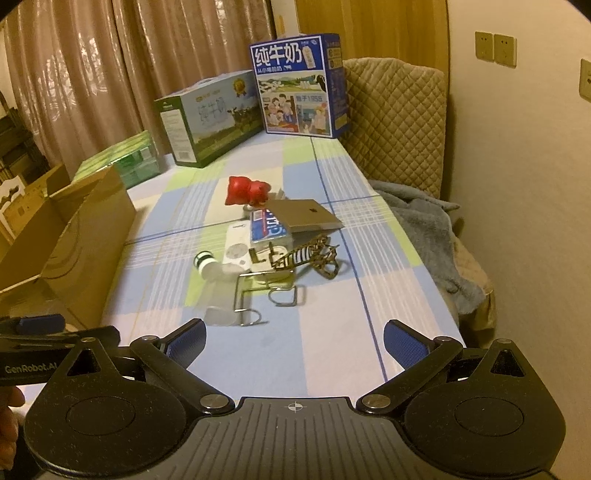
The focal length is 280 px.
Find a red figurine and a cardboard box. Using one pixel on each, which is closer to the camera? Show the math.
Red figurine: at (245, 190), depth: about 42.0 cm
Cardboard box: at (58, 267), depth: about 25.6 cm
Compare the depths: 25.6 < 42.0
Answer: cardboard box
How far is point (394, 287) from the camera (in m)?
0.314
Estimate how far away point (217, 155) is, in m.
0.682
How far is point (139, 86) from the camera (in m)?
1.161
